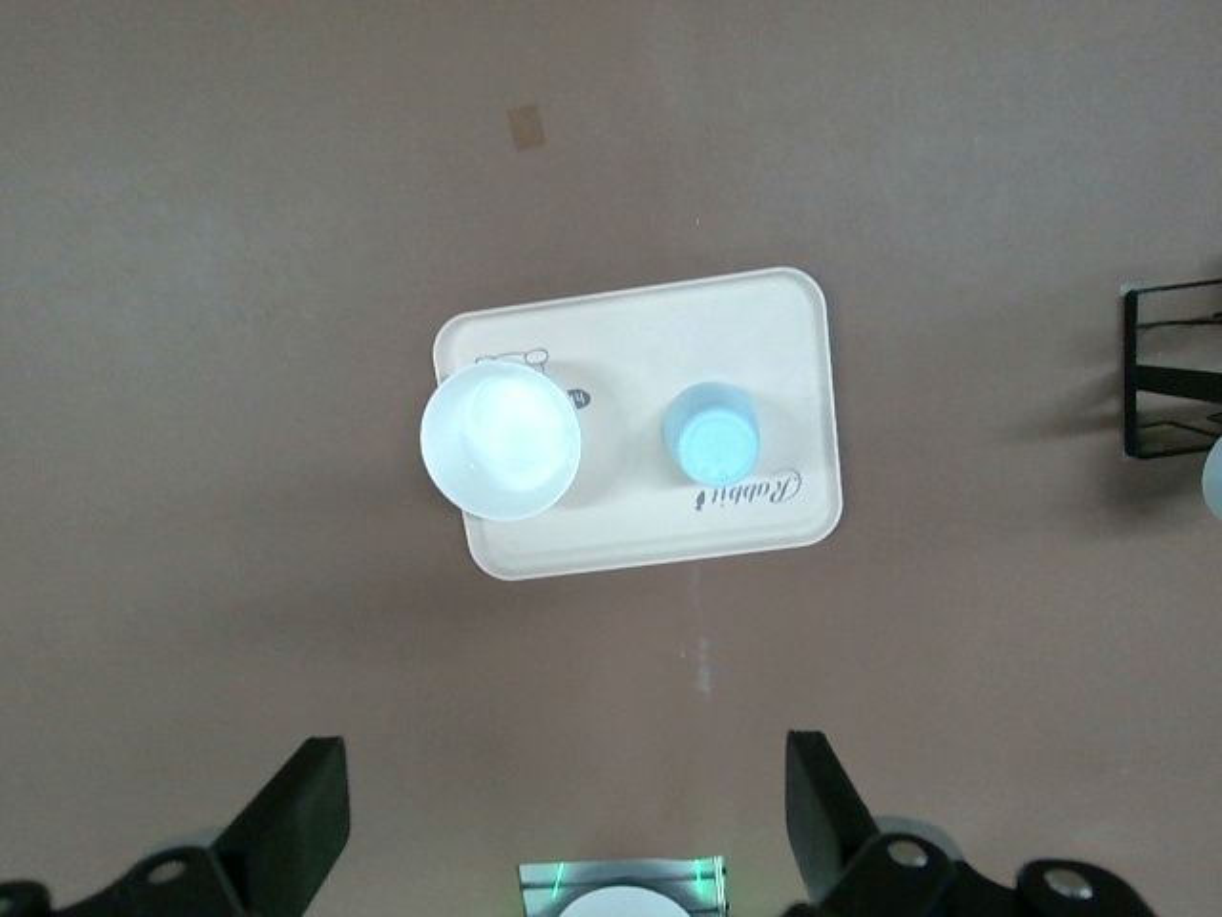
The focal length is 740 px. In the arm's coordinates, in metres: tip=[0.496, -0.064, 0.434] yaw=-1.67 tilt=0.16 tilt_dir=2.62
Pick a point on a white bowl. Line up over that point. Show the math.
White bowl: pixel (503, 440)
Where the gripper would land: (640, 417)
Gap right in the image ≈ -0.107 m
Gap up in the image ≈ -0.014 m
Image right, in the arm's axes = (cos(yaw), sin(yaw)) = (cos(-1.67), sin(-1.67)) = (-0.099, -0.995)
Image up, in the arm's axes = (-sin(yaw), cos(yaw)) = (0.995, -0.099)
Move = gap right × image right + gap up × image up = -0.107 × (-0.099, -0.995) + (-0.014) × (0.995, -0.099) = (-0.003, 0.108) m
New position = tip + move = (0.496, -0.064) + (-0.003, 0.108) = (0.493, 0.044) m
Length of the move = √((-0.003)² + 0.108²) = 0.108 m
Lined up before the move (within 0.02 m)? 0.108 ≥ 0.02, so no
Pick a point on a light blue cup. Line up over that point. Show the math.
Light blue cup: pixel (713, 432)
Where the gripper would land: (640, 417)
Gap right in the image ≈ 0.053 m
Gap up in the image ≈ 0.004 m
Image right, in the arm's axes = (cos(yaw), sin(yaw)) = (cos(-1.67), sin(-1.67)) = (-0.099, -0.995)
Image up, in the arm's axes = (-sin(yaw), cos(yaw)) = (0.995, -0.099)
Move = gap right × image right + gap up × image up = 0.053 × (-0.099, -0.995) + 0.004 × (0.995, -0.099) = (-0.001, -0.053) m
New position = tip + move = (0.496, -0.064) + (-0.001, -0.053) = (0.495, -0.117) m
Length of the move = √((-0.001)² + (-0.053)²) = 0.053 m
Lined up before the move (within 0.02 m)? 0.053 ≥ 0.02, so no
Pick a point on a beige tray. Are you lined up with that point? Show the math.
Beige tray: pixel (631, 535)
Where the gripper would land: (640, 417)
Gap right in the image ≈ -0.008 m
Gap up in the image ≈ -0.097 m
Image right, in the arm's axes = (cos(yaw), sin(yaw)) = (cos(-1.67), sin(-1.67)) = (-0.099, -0.995)
Image up, in the arm's axes = (-sin(yaw), cos(yaw)) = (0.995, -0.099)
Move = gap right × image right + gap up × image up = -0.008 × (-0.099, -0.995) + (-0.097) × (0.995, -0.099) = (-0.096, 0.018) m
New position = tip + move = (0.496, -0.064) + (-0.096, 0.018) = (0.400, -0.046) m
Length of the move = √((-0.096)² + 0.018²) = 0.098 m
Lined up (within 0.02 m)? 0.098 ≥ 0.02, so no
